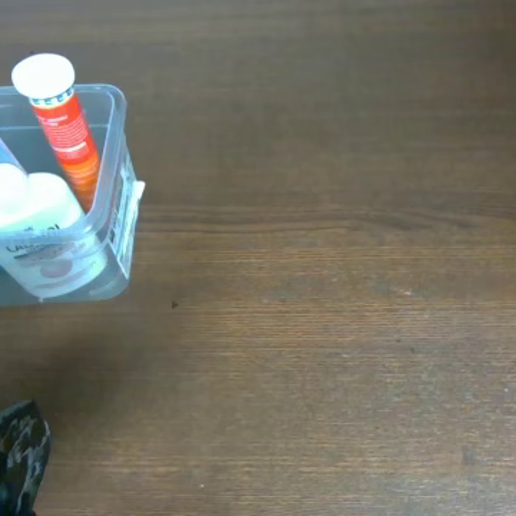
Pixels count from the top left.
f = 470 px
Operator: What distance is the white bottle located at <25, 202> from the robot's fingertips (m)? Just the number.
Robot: 0.230
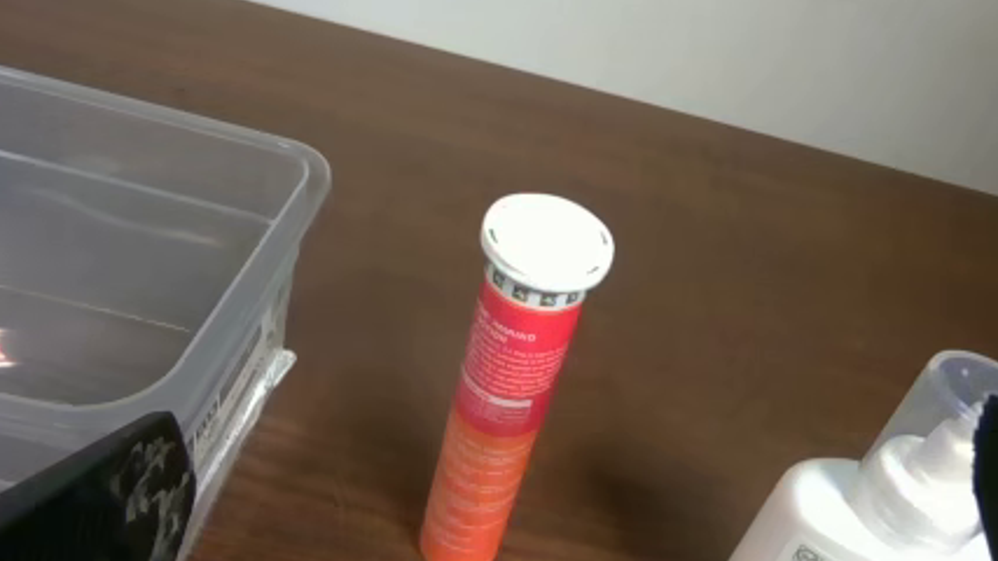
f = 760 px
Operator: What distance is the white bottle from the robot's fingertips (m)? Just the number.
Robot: 0.131
